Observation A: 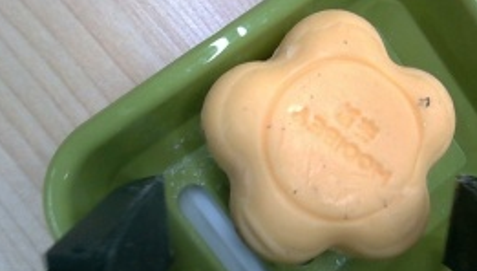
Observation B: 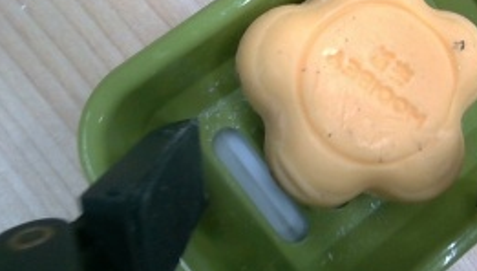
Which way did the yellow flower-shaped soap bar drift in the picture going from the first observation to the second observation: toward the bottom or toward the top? toward the top
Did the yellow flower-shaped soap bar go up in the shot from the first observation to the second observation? yes
